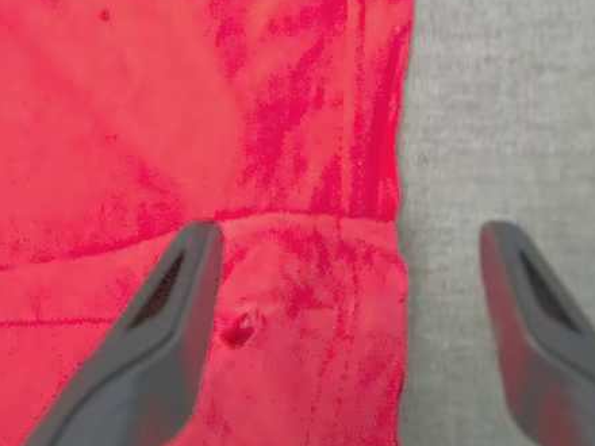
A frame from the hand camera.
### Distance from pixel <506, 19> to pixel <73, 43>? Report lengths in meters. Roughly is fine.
Looks like 0.11 m.

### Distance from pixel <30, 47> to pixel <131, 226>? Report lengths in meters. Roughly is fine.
Looks like 0.06 m.

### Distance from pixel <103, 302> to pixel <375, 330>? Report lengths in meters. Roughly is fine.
Looks like 0.07 m.

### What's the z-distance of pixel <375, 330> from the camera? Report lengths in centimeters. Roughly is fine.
Around 15 cm.

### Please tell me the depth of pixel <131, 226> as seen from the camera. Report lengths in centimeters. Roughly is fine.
Roughly 17 cm.

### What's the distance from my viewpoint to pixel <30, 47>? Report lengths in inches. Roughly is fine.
The depth is 7 in.

